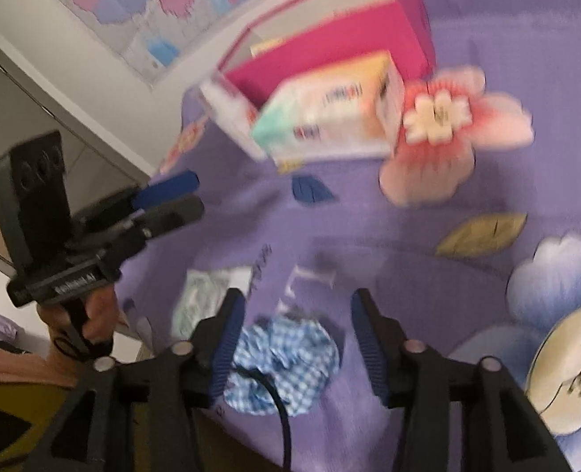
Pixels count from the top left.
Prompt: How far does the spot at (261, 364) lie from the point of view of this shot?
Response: approx. 165 mm

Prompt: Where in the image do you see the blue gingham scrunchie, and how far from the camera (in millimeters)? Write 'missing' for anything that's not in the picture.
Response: (281, 370), 157 mm

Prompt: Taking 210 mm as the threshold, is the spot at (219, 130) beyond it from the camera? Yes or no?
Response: yes

